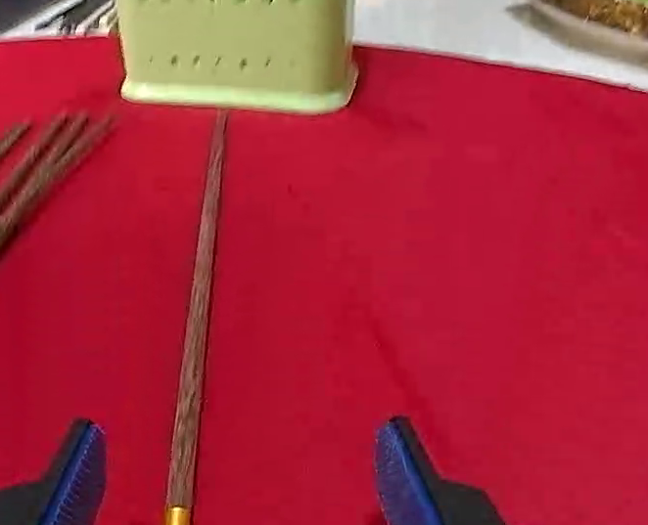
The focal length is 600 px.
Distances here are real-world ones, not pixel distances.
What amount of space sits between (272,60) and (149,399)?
0.21 meters

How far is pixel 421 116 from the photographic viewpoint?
13.35 inches

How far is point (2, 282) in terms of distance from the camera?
21.6 cm

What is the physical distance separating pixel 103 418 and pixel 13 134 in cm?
21.1

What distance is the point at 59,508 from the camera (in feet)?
0.28

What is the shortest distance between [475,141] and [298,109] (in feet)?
0.33

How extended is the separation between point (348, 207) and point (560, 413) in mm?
128

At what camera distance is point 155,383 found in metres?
0.18

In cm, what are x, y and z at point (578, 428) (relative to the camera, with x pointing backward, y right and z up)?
(-17.9, 8.4, -5.2)

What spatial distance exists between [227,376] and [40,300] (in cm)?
8.2

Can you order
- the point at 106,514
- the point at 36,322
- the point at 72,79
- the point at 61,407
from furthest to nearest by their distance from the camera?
the point at 72,79, the point at 36,322, the point at 61,407, the point at 106,514

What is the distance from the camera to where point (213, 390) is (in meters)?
0.18

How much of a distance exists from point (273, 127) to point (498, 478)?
0.22 m

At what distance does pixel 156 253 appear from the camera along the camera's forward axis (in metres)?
0.23

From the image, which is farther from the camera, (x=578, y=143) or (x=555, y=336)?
(x=578, y=143)

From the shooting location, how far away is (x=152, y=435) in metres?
0.17

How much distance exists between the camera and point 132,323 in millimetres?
204

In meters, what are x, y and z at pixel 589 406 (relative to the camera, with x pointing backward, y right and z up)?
(-0.186, 0.091, -0.047)

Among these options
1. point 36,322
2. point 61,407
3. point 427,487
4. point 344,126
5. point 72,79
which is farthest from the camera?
point 72,79

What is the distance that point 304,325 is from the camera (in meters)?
0.21

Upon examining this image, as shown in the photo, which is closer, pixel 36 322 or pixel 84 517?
pixel 84 517

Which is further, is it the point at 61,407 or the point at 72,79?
the point at 72,79

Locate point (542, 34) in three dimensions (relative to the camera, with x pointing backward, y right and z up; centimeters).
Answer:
(-50.9, 20.9, 21.0)
